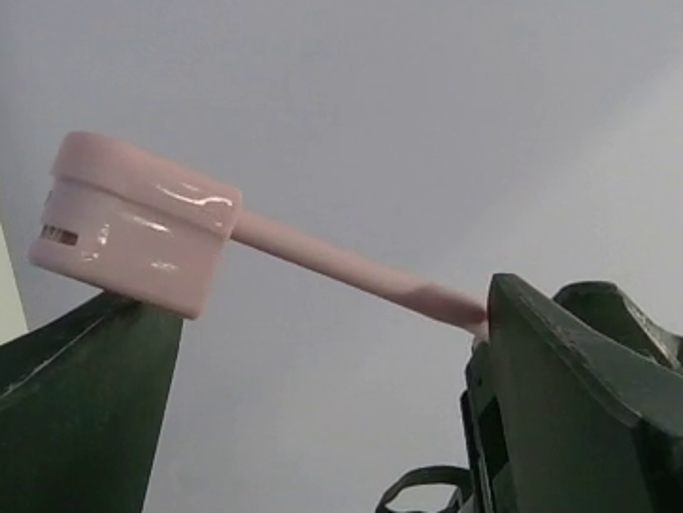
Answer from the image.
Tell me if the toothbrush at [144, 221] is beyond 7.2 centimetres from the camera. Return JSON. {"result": true}
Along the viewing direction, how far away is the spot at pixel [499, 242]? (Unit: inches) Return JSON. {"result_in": 32.8}
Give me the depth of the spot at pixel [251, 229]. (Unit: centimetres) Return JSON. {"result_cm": 12.7}
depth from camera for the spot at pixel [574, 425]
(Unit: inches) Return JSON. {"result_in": 3.5}
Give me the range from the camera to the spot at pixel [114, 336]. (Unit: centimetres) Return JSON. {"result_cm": 11.2}
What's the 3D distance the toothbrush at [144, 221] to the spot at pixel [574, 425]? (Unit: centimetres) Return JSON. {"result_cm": 6.7}
